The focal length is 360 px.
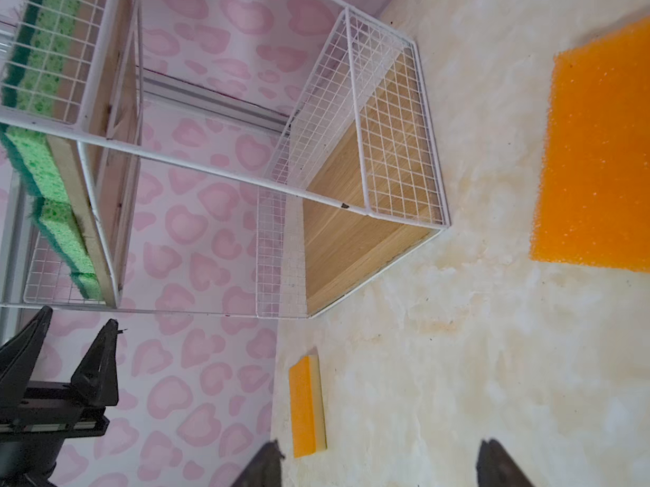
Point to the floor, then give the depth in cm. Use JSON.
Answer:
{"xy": [380, 445], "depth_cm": 34.4}

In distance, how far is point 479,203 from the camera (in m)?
0.261

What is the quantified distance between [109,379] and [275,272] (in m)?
0.417

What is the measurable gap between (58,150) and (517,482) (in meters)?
0.232

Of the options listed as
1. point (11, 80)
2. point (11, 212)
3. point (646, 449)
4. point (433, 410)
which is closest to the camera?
point (646, 449)

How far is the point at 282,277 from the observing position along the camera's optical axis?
68.8 cm

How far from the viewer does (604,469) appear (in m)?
0.161

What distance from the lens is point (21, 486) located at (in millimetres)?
343

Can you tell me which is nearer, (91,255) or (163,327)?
(91,255)

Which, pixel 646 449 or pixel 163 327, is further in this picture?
pixel 163 327

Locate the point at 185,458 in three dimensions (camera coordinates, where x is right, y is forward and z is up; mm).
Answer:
(-253, 688, -376)

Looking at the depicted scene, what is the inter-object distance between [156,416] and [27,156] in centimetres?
60.0

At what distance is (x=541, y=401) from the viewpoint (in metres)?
0.197

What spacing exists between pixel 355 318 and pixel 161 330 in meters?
0.439

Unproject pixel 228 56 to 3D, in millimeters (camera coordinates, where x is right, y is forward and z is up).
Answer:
(-152, 630, 289)

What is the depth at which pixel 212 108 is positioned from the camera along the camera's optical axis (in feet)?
2.452

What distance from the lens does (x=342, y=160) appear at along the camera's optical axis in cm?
46.2

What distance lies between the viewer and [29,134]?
19.2 centimetres
